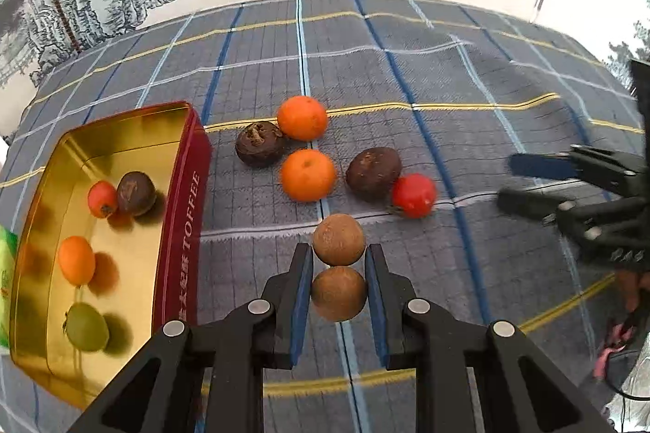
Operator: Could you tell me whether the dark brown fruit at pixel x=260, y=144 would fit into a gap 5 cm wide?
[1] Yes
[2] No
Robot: 1
